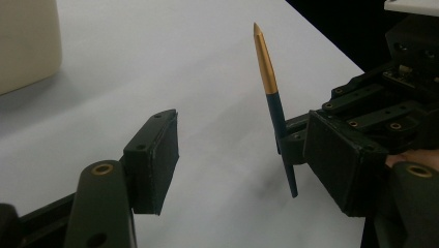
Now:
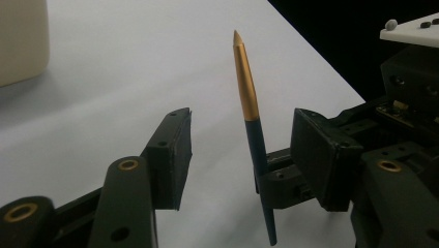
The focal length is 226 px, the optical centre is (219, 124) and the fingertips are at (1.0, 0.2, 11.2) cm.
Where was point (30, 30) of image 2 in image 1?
[45, 32]
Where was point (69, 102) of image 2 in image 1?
[85, 98]
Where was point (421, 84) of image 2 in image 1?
[421, 49]
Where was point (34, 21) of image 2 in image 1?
[48, 23]
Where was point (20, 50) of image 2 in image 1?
[36, 51]
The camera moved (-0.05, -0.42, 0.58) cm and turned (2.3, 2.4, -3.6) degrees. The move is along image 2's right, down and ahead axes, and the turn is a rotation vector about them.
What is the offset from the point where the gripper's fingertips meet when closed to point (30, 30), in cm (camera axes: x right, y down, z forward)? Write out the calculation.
Same point in image 1: (45, 32)
Lens distortion: small
Corrected for the turn = (45, 32) rotated by (-2.3, -2.4, 3.6) degrees = (39, 28)
Shift in x = 39 - 30 = 9 px, too small to triangulate
Depth ≈ 13.2 cm
Right of the camera ≈ -11.2 cm
Down from the camera ≈ -5.6 cm
From the fingertips = (right, down, depth) - fingertips = (-11.2, -5.6, 13.2) - (1.0, 0.2, 11.2) = (-12.2, -5.8, 2.0) cm
If I closed now, would that point be between the fingertips? no
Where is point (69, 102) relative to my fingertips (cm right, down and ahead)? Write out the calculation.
Same point in image 1: (85, 98)
Lens distortion: small
Corrected for the turn = (85, 98) rotated by (-2.3, -2.4, 3.6) degrees = (74, 98)
Shift in x = 74 - 69 = 5 px, too small to triangulate
Depth ≈ 17.2 cm
Right of the camera = (x - centre x) · depth / focal length = (69 - 219) · 17.2 / 226 = -11.4 cm
Down from the camera = (y - centre y) · depth / focal length = (102 - 124) · 17.2 / 226 = -1.7 cm
From the fingertips = (right, down, depth) - fingertips = (-11.4, -1.7, 17.2) - (1.0, 0.2, 11.2) = (-12.4, -1.9, 6.0) cm
If I closed now, would that point be between the fingertips? no
